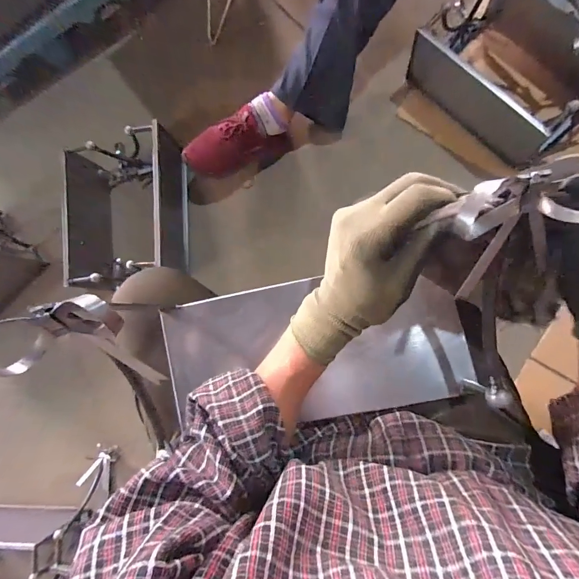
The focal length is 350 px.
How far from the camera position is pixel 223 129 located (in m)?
0.75

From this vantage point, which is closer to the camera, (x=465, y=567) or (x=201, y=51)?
(x=465, y=567)

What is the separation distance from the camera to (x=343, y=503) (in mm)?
253

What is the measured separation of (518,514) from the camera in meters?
0.25

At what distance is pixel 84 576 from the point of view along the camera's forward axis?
0.23 meters

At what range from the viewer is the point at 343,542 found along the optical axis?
233 mm

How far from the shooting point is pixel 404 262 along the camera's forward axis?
0.769 ft

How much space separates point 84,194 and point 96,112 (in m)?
0.47

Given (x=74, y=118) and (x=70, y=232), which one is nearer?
(x=70, y=232)

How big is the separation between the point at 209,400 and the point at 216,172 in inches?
25.09

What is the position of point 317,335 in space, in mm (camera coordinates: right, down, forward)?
(23, 38, 292)

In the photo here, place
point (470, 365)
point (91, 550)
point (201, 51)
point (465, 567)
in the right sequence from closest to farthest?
point (465, 567) → point (91, 550) → point (470, 365) → point (201, 51)

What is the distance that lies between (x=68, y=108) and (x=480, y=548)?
1.37 m

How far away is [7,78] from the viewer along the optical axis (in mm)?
950

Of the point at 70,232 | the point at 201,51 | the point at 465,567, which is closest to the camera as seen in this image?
the point at 465,567

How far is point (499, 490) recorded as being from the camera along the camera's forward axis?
26.8 centimetres

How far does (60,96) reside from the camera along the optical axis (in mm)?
1058

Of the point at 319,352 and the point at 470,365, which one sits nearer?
the point at 319,352

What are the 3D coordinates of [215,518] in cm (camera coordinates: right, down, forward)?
(-5.4, 16.7, 25.8)

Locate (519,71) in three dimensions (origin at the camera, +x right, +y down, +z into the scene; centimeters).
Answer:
(51.3, -48.6, 78.8)

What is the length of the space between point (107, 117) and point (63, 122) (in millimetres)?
127

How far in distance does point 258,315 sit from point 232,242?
40.9 cm
